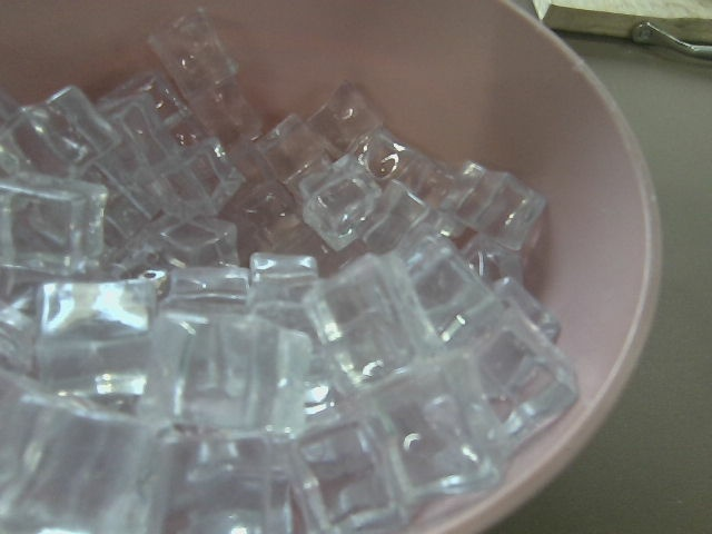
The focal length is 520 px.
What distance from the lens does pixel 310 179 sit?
8.44 inches

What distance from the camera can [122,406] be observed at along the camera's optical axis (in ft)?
0.379

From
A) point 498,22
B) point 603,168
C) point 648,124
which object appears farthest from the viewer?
point 648,124

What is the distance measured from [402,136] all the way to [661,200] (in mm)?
150

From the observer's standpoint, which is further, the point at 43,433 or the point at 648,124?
the point at 648,124

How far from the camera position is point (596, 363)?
0.130 m

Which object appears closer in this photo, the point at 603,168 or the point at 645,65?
the point at 603,168

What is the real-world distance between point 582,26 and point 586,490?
28.8 cm

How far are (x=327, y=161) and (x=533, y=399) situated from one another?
133 mm

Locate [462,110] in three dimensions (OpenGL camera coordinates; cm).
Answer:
(4.0, 6.0, -19.4)

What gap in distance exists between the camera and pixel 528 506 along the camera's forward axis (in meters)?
0.177

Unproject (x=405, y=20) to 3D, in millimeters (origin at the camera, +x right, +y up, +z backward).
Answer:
(18, 92, -190)

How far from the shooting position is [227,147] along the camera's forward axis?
22.0 centimetres

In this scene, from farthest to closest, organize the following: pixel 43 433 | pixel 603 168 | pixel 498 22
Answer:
pixel 498 22 > pixel 603 168 > pixel 43 433

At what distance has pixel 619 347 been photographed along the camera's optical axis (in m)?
0.127

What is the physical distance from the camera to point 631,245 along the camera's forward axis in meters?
0.140

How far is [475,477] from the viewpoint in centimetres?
11.1

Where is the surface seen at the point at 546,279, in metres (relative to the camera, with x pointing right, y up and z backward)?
(0.062, -0.003, -0.169)

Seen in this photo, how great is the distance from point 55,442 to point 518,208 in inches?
5.90

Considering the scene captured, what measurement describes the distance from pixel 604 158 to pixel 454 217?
2.29 inches

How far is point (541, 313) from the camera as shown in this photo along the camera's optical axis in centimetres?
15.8

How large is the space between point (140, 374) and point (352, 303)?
0.053 metres

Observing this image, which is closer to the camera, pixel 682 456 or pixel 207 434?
pixel 207 434
